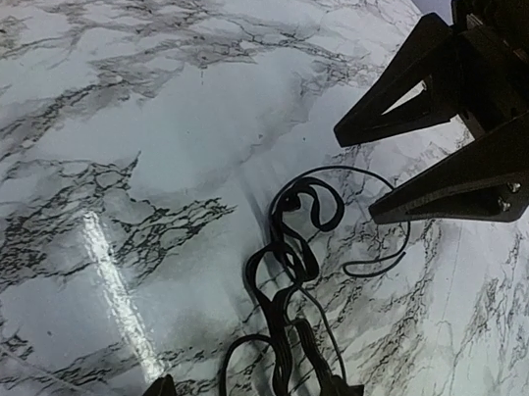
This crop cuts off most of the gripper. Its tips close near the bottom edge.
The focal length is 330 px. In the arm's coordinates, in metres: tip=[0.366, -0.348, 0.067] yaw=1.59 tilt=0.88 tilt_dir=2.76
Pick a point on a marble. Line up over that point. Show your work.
Marble: pixel (118, 125)
Going straight down, the gripper lands at: (197, 376)
Offset right in the image: about -0.049 m
Offset up in the image: about 0.124 m
Image right, in the arm's axes = (cos(yaw), sin(yaw)) = (cos(1.59), sin(1.59)) = (-0.019, 1.000)
Image up, in the arm's axes = (-sin(yaw), cos(yaw)) = (-1.000, -0.019)
Move = offset right * image right + offset up * image up = -0.049 * (-0.019, 1.000) + 0.124 * (-1.000, -0.019) = (-0.123, -0.051) m
Target = tip + move = (0.366, -0.348) + (-0.123, -0.051) = (0.243, -0.399) m
Distance to move = sqrt((-0.123)^2 + (-0.051)^2) = 0.133 m
Lined up before the move (within 0.02 m)? 0.133 >= 0.02, so no
